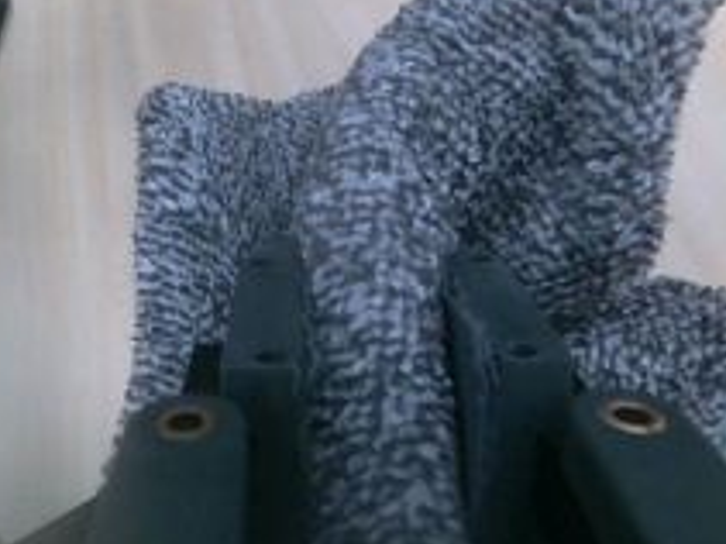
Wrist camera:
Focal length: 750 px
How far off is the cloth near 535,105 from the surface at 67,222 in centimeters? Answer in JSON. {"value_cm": 14.9}
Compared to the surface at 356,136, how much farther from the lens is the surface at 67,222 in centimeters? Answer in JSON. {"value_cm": 10.7}
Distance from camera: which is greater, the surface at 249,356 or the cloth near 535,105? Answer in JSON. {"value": "cloth near 535,105"}
